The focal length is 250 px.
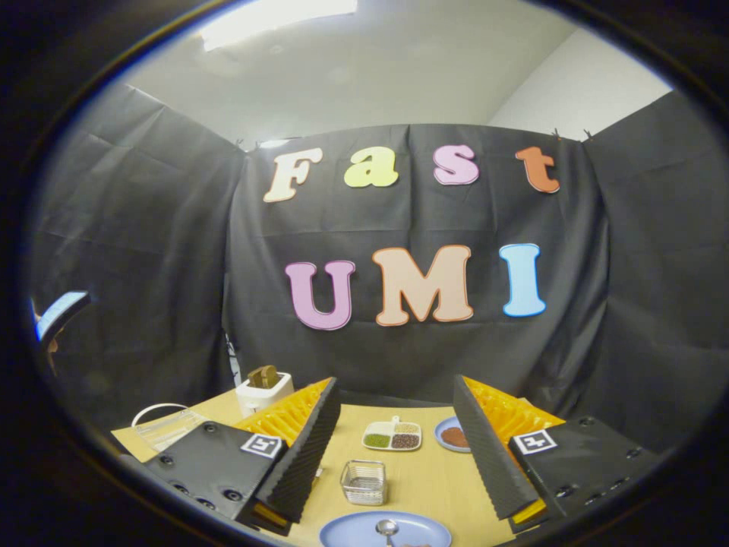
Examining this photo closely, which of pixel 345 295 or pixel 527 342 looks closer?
pixel 527 342

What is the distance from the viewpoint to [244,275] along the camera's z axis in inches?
43.23

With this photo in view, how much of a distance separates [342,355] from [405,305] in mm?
340

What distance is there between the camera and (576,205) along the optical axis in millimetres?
747

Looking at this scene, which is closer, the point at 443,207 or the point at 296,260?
the point at 443,207

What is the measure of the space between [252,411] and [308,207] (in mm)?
941

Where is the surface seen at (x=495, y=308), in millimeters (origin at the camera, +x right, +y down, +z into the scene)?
(471, 142, 803)

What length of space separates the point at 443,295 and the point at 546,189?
0.725 metres

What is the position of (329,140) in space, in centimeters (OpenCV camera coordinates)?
(-21.2, -81.1, 115.1)

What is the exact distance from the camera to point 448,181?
948 millimetres

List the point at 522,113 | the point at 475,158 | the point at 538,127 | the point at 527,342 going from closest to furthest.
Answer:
the point at 527,342 → the point at 475,158 → the point at 538,127 → the point at 522,113

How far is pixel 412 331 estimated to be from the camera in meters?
0.874

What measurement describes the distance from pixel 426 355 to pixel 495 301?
343mm

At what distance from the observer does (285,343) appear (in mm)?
999

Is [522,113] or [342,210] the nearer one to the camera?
[342,210]

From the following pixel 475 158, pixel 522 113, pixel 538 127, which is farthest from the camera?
pixel 522 113

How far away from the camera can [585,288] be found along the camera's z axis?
0.689 meters

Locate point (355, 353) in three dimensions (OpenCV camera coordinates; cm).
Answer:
(-4.1, 35.2, 91.6)

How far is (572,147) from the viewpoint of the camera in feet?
2.576

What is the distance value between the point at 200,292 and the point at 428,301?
1.014m

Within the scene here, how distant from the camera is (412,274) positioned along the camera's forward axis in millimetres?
909

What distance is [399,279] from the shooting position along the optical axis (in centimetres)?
92.0

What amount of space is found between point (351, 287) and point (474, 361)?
564mm
